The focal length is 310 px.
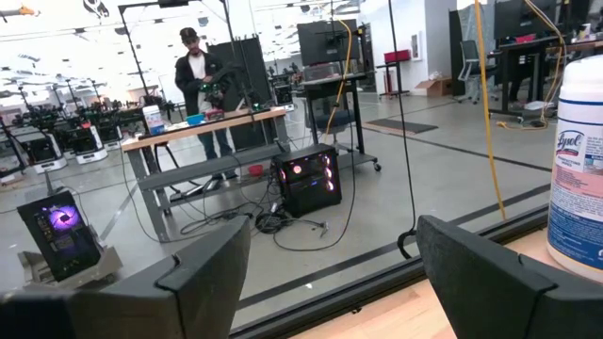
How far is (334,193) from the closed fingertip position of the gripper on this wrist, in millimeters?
2096

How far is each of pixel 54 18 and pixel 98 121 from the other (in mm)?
1226

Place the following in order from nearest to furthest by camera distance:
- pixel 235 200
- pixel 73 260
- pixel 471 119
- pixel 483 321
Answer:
pixel 483 321 < pixel 73 260 < pixel 235 200 < pixel 471 119

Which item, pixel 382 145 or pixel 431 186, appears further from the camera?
pixel 382 145

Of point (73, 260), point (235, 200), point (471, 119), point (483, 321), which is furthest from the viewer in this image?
point (471, 119)

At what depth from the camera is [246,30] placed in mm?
3678

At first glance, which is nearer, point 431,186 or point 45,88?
point 431,186

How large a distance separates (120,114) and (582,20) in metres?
5.02

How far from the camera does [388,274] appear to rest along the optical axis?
359 millimetres

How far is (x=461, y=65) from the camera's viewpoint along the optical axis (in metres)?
4.25

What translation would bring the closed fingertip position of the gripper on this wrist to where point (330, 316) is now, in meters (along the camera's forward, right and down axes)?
(0.224, 0.019, 0.139)

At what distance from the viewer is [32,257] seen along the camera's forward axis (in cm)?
177.8

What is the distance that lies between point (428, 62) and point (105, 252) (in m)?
4.56

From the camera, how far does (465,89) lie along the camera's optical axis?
4.24 metres

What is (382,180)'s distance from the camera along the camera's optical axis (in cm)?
242.0

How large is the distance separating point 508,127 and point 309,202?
7.434 feet

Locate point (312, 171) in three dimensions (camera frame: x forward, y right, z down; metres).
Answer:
(2.127, 0.057, -0.007)

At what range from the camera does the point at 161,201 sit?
2330 millimetres

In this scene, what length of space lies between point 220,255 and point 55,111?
5.02m

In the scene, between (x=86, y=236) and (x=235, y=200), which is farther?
(x=235, y=200)

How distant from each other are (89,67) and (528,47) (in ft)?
16.02

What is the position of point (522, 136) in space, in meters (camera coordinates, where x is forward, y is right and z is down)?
(2.730, 1.973, -0.332)

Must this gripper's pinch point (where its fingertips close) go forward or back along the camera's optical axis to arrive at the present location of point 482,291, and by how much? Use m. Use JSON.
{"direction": "back", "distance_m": 0.037}

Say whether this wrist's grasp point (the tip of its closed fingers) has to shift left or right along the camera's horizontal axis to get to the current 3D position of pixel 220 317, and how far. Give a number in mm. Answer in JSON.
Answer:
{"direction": "left", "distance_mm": 32}

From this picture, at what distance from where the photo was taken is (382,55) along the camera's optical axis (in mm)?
4507

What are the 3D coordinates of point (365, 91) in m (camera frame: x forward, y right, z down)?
(5.561, 1.112, -1.478)

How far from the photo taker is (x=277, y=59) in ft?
12.69
